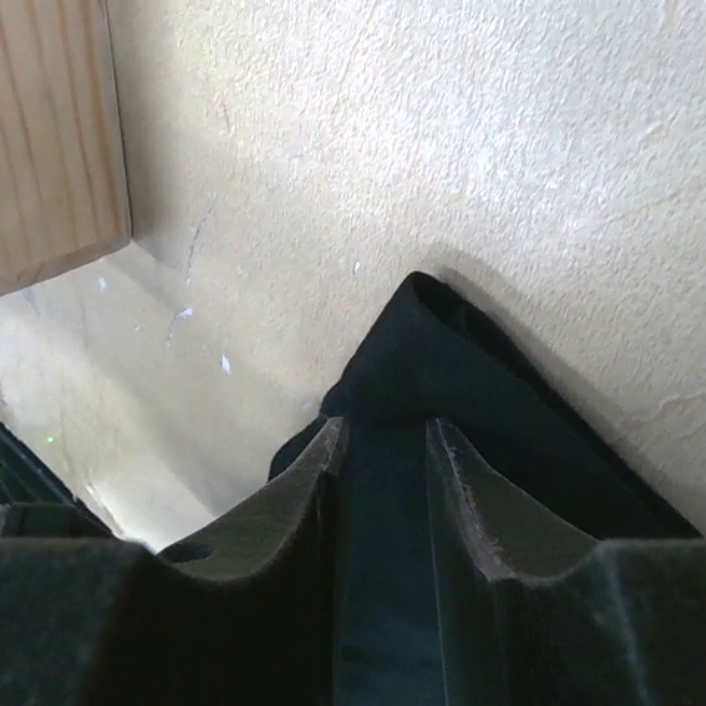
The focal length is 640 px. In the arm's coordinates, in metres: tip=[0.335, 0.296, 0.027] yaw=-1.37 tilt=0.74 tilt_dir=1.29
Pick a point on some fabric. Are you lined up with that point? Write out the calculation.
Fabric: at (435, 367)
Spot straight below the gripper: (408, 416)
Error right in the picture ~ 0.008 m
Error up in the picture ~ 0.017 m
Picture right, in the arm's axes = (cos(yaw), sin(yaw)) = (cos(-1.37), sin(-1.37)) = (0.199, -0.980)
Picture up, in the arm's axes = (-sin(yaw), cos(yaw)) = (0.980, 0.199)
Move = error right * picture right + error up * picture up = 0.008 * (0.199, -0.980) + 0.017 * (0.980, 0.199) = (0.018, -0.004) m
Target = tip + move = (0.335, 0.296) + (0.018, -0.004) = (0.353, 0.292) m
Length of the move = sqrt(0.018**2 + (-0.004)**2) = 0.018 m
Lined up (within 0.02 m)? 0.018 < 0.02, so yes
